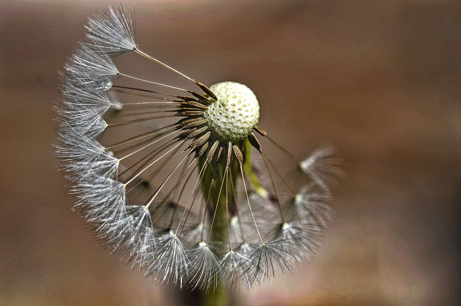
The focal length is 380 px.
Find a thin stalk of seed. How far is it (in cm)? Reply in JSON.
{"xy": [172, 69], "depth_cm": 5.5}
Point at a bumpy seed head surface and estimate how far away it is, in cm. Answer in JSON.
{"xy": [232, 112], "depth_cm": 5.6}
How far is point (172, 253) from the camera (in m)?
0.058
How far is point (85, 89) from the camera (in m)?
0.058
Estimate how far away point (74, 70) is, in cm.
5.8
